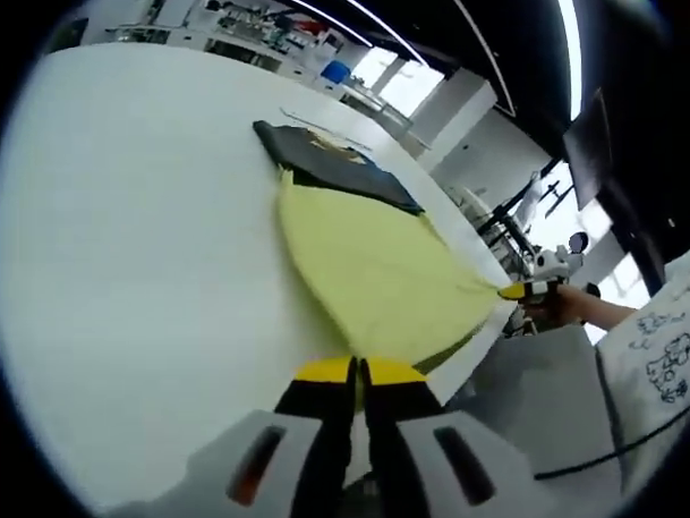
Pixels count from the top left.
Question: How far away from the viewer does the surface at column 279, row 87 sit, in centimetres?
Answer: ~61.7 centimetres

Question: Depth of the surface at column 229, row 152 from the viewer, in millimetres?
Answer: ~250 millimetres

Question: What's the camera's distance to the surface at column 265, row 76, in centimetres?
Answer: ~66.0 centimetres

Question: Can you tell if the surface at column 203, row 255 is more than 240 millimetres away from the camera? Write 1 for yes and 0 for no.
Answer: 0

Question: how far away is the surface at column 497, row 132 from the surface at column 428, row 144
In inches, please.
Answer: ~78.1 inches

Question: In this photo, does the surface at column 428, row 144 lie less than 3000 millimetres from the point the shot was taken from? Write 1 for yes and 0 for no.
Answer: 0

